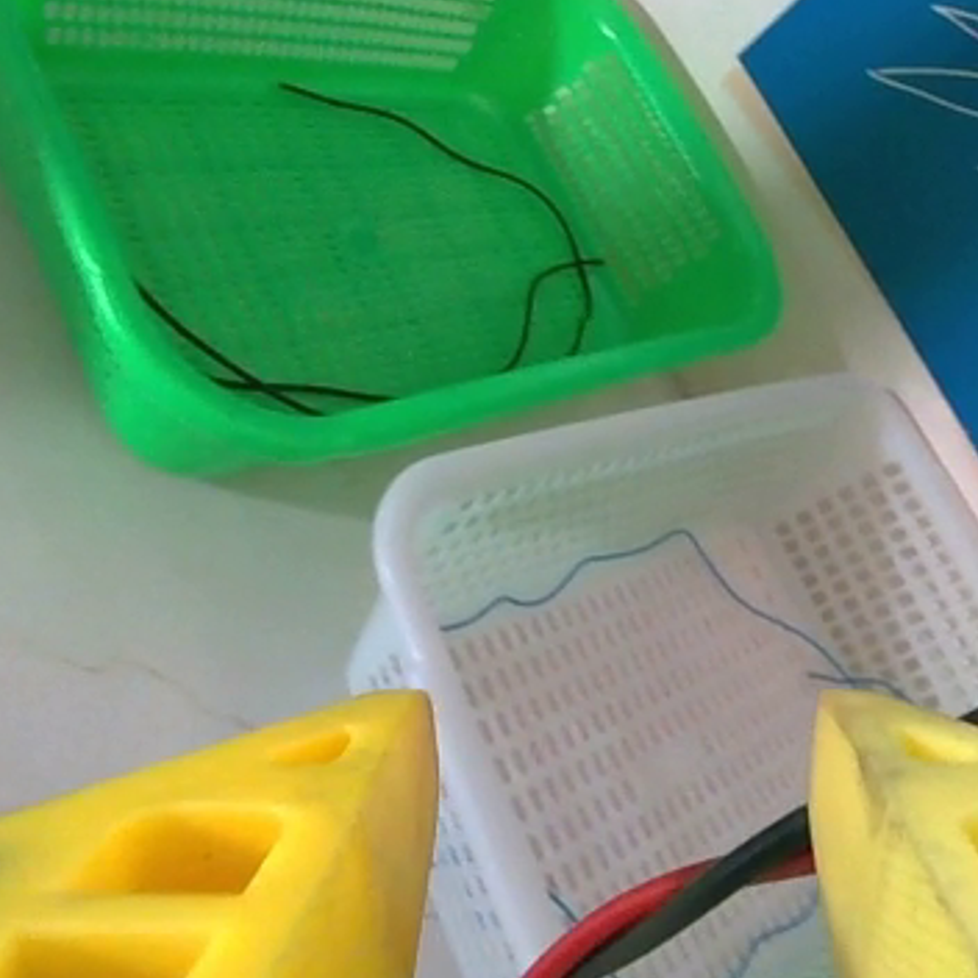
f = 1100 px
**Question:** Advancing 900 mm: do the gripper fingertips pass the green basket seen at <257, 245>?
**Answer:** yep

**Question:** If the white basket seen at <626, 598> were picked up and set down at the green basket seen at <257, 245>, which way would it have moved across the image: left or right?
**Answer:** left

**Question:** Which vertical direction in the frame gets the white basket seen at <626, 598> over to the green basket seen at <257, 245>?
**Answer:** up

